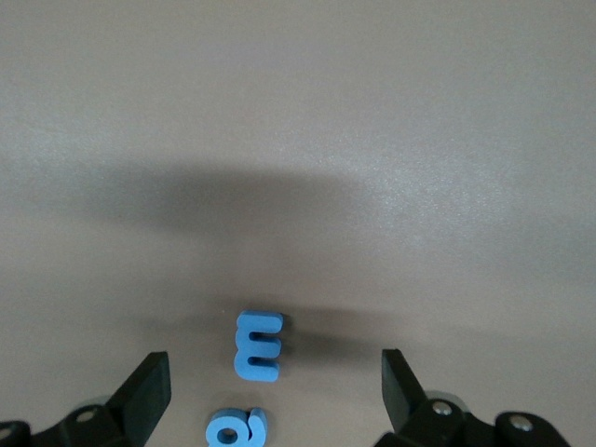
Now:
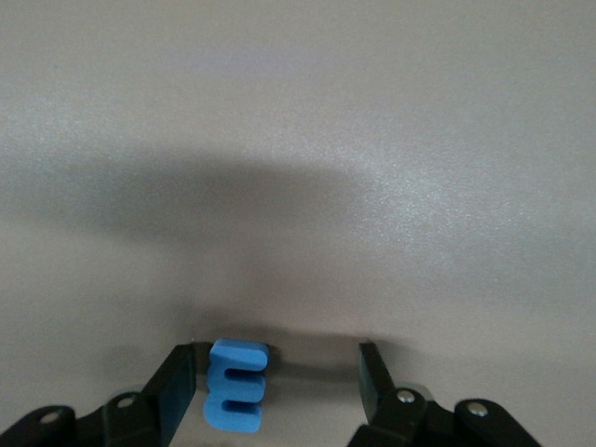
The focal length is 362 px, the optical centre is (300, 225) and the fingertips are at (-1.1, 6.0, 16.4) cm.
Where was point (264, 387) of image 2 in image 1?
[280, 347]
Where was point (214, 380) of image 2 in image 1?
[241, 340]
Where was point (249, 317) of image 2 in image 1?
[266, 292]
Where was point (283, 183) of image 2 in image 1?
[288, 186]
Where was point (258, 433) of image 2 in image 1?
[277, 382]
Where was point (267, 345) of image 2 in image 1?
[281, 314]
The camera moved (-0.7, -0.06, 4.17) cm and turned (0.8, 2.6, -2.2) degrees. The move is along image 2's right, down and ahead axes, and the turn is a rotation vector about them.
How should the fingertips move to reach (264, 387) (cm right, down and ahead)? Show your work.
Match in image 1: (280, 347)
Lens distortion: small
Corrected for the turn = (280, 347) rotated by (-0.8, -2.6, 2.2) degrees = (259, 352)
Shift in y = 352 - 387 = -35 px
Pixels from centre = 352 - 225 = 127 px
Depth = (focal length * move down - pixels from centre * move ahead) / shift = (362 * (-0.06) - 127 * 4.17) / (-35) = (-21.72 - 529.59) / (-35) = -551.31 / (-35) = 15.8 cm
Right of the camera = (x - centre x) * depth / focal length = (264 - 300) * 15.8 / 362 = -1.6 cm
Down from the camera = (y - centre y) * depth / focal length = (387 - 225) * 15.8 / 362 = 7.1 cm
Offset = (right, down, depth) - fingertips = (-1.6, 7.1, 15.8) - (-1.1, 6.0, 16.4) = (-0.5, 1.1, -0.6) cm
Between the fingers? maybe
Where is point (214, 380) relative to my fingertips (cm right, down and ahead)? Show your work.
Match in image 1: (241, 340)
Lens distortion: small
Corrected for the turn = (241, 340) rotated by (-0.8, -2.6, 2.2) degrees = (219, 344)
Shift in y = 344 - 380 = -36 px
Pixels from centre = 344 - 225 = 119 px
Depth = (focal length * move down - pixels from centre * move ahead) / shift = (362 * (-0.06) - 119 * 4.17) / (-36) = (-21.72 - 496.23) / (-36) = -517.95 / (-36) = 14.4 cm
Right of the camera = (x - centre x) * depth / focal length = (214 - 300) * 14.4 / 362 = -3.4 cm
Down from the camera = (y - centre y) * depth / focal length = (380 - 225) * 14.4 / 362 = 6.2 cm
Offset = (right, down, depth) - fingertips = (-3.4, 6.2, 14.4) - (-1.1, 6.0, 16.4) = (-2.3, 0.2, -2.0) cm
Between the fingers? maybe
